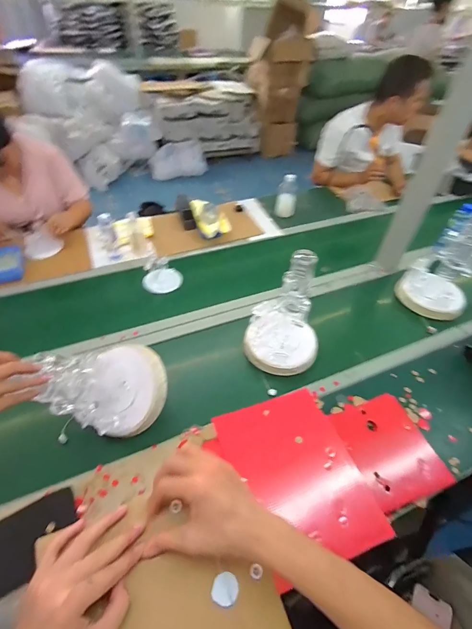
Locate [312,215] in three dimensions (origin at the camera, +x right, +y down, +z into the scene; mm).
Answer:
(362, -469, 1486)

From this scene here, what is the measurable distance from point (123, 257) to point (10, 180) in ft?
1.495

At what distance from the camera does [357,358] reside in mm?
1048

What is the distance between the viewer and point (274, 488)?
591mm

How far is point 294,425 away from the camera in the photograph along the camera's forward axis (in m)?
0.635

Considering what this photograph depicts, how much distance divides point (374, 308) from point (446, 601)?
837 millimetres

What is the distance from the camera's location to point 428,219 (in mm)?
1857

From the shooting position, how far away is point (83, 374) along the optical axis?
61.5cm

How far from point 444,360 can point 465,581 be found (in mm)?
558

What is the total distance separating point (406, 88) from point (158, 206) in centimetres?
133.1

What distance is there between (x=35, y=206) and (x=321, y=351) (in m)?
1.246

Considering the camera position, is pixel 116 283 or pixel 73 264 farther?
pixel 73 264

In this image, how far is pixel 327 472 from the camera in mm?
595

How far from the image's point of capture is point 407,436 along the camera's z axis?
0.777m

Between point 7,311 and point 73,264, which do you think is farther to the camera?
point 73,264

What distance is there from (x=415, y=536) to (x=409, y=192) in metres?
1.132

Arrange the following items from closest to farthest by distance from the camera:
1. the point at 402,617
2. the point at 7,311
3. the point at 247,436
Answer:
the point at 402,617
the point at 247,436
the point at 7,311

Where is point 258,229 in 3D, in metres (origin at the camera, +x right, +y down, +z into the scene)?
(0.099, -0.377, 1.393)

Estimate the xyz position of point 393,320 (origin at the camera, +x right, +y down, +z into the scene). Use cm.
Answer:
(56.8, 2.2, 112.9)

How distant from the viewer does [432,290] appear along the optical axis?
3.498 feet

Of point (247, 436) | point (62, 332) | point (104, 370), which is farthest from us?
point (62, 332)

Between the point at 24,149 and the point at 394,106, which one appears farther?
the point at 394,106

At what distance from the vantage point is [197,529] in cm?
30.4
